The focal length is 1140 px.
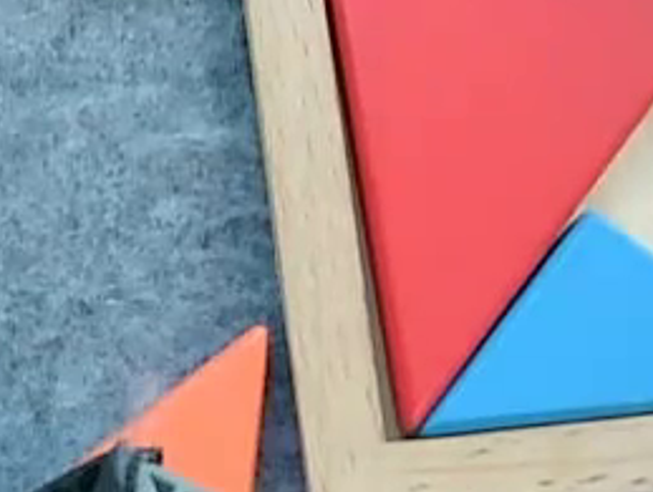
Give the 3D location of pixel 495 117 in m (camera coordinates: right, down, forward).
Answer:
(0.020, -0.015, 0.142)

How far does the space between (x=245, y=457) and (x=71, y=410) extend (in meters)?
0.025

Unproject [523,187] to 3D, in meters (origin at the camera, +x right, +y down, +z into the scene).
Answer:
(0.023, -0.007, 0.140)

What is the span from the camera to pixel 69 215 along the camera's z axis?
146mm

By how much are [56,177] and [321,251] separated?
3.7cm

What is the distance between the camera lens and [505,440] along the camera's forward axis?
0.135 metres

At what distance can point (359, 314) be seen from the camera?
13.7 centimetres

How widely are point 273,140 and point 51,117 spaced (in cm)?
3.1

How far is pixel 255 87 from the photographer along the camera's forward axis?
14.5cm

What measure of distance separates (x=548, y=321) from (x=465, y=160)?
2.2 centimetres

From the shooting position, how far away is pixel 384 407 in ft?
0.447

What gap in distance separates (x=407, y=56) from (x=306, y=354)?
39 mm

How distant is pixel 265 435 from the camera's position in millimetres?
141

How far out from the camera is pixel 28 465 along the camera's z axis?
138mm

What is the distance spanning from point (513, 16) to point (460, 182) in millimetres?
22

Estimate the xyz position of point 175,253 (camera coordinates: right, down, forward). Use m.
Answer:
(-0.019, 0.001, 0.146)

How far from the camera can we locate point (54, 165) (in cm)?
14.8

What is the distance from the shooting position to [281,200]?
0.459 feet
